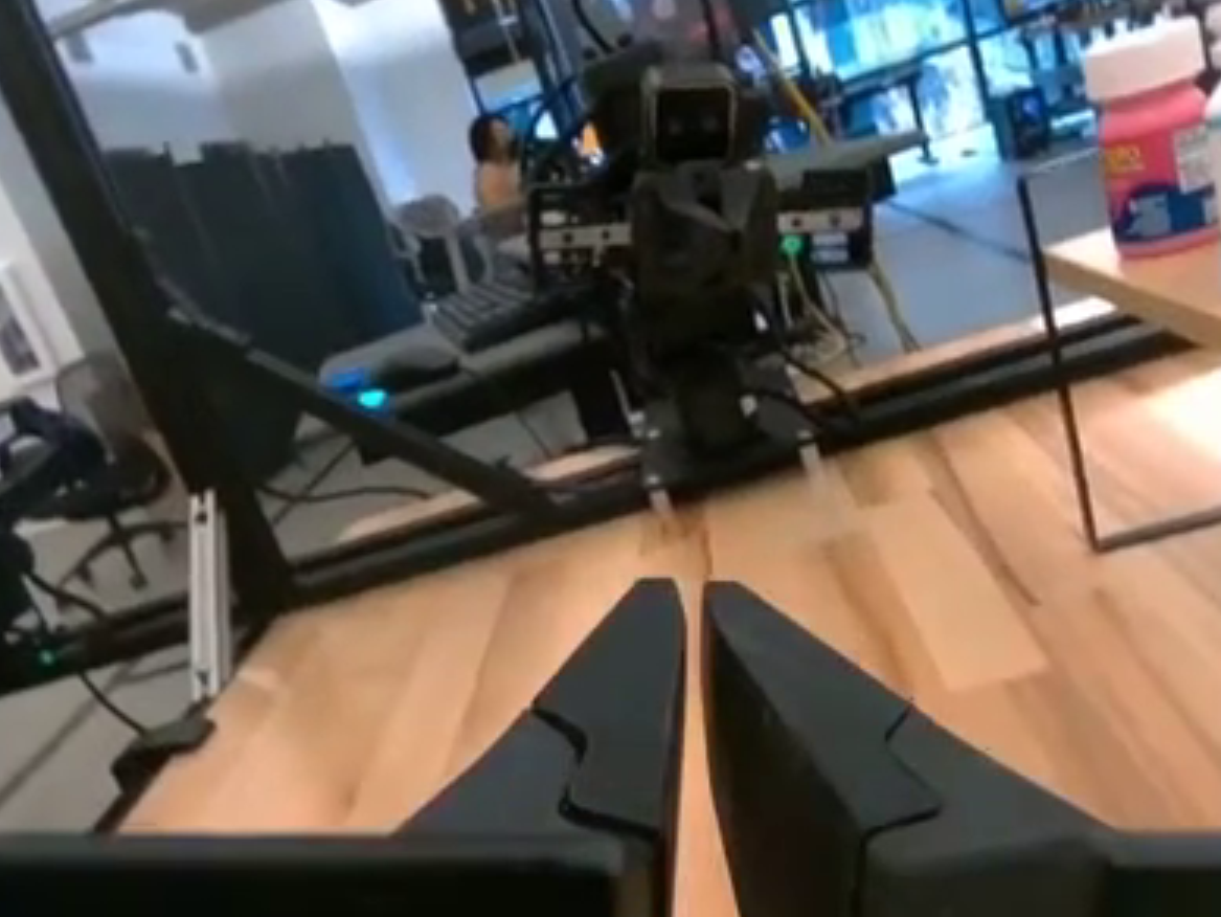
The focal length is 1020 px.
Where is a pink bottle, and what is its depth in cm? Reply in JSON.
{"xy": [1144, 70], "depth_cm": 35.6}
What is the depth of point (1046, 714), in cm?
38.3
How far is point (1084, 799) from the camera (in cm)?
33.8
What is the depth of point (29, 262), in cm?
489.7
